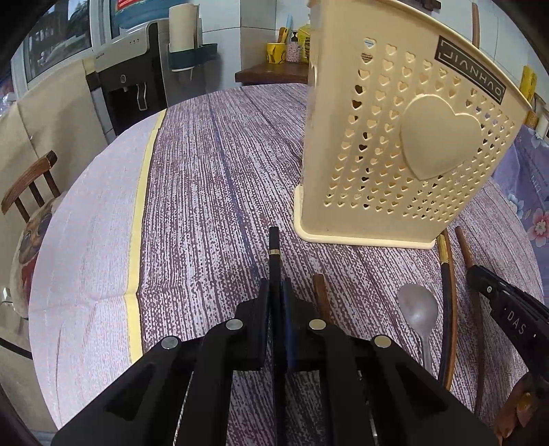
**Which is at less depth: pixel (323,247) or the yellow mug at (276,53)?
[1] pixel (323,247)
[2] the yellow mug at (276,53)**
1

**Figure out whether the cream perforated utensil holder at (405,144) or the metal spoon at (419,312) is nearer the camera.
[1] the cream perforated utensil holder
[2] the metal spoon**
1

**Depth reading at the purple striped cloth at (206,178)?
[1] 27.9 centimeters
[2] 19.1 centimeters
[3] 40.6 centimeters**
2

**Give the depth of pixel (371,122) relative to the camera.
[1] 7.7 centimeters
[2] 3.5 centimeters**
1

